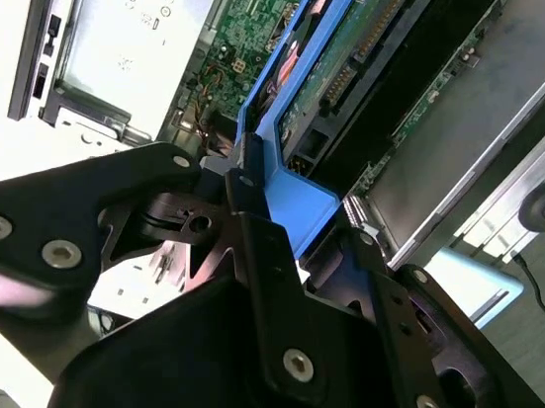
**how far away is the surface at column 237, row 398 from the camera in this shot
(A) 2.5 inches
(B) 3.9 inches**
(A) 2.5 inches

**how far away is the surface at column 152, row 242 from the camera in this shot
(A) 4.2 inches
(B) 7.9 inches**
(A) 4.2 inches

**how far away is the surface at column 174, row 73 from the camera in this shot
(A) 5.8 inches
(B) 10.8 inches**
(B) 10.8 inches

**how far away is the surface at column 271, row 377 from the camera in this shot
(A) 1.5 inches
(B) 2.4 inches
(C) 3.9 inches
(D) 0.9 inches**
(B) 2.4 inches

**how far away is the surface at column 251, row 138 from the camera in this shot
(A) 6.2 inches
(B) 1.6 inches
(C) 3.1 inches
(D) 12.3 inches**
(A) 6.2 inches

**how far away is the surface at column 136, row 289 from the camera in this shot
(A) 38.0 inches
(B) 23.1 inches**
(B) 23.1 inches

